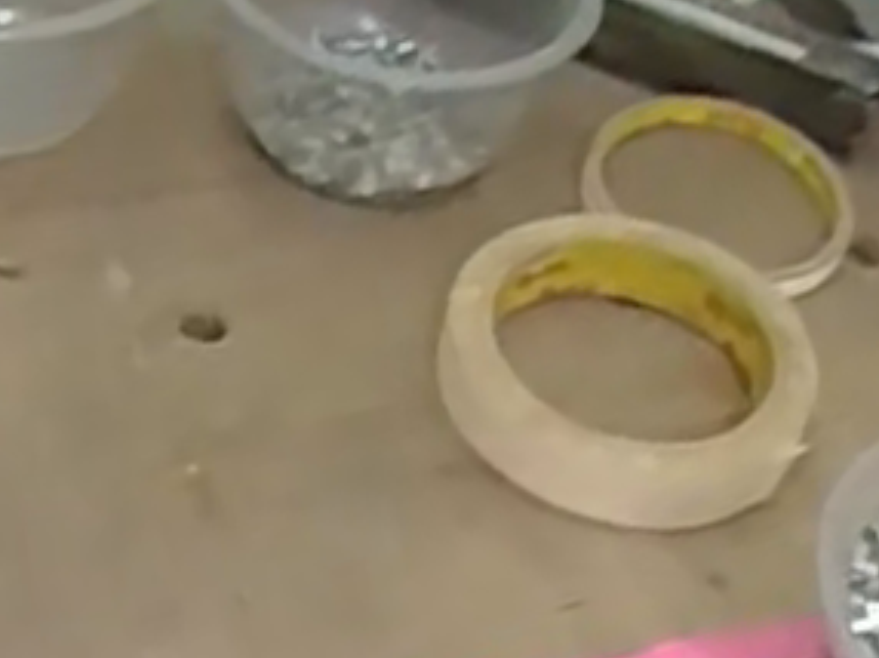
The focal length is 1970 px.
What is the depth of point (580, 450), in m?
0.521
